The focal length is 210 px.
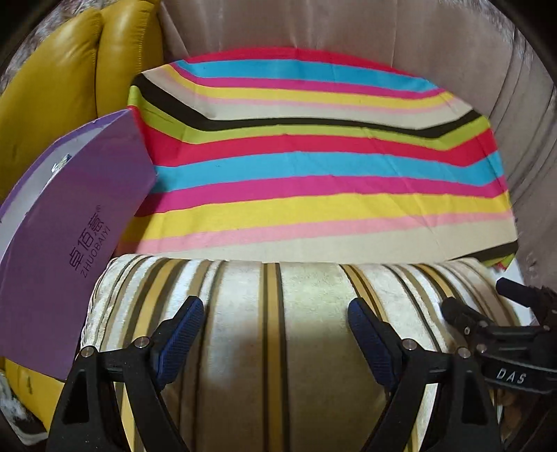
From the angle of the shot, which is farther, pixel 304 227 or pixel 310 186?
pixel 310 186

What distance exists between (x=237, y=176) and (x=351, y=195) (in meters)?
0.169

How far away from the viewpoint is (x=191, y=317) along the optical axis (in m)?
0.094

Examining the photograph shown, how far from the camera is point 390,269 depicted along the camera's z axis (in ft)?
0.531

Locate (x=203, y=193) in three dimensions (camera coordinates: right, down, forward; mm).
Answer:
(-101, -66, 288)

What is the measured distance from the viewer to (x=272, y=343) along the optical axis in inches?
4.27

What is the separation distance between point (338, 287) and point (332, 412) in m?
0.083

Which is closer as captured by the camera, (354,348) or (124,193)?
(354,348)

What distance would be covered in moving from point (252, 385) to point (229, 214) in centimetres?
21.1

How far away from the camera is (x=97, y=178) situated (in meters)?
0.149

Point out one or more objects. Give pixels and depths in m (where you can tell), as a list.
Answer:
- yellow leather cushion [52,70]
- striped cushion [278,341]: 0.110 m
- purple box [70,222]

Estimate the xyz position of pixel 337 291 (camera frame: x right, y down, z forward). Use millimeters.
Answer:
(42, 35, 138)

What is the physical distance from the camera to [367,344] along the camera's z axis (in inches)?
3.34

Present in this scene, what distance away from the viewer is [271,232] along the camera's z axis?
9.94 inches

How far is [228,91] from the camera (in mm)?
427

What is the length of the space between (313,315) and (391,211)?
225mm

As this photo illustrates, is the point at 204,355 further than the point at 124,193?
No

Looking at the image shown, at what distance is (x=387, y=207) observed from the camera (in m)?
0.278
